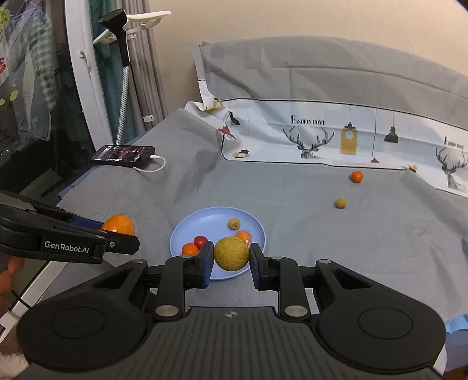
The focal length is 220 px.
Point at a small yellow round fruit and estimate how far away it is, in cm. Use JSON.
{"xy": [231, 251], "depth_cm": 12.7}
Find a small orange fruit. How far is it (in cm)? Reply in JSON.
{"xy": [356, 176], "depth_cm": 58.5}
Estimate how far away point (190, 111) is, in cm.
66.9
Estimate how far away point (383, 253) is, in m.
0.39
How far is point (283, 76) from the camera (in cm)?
68.1
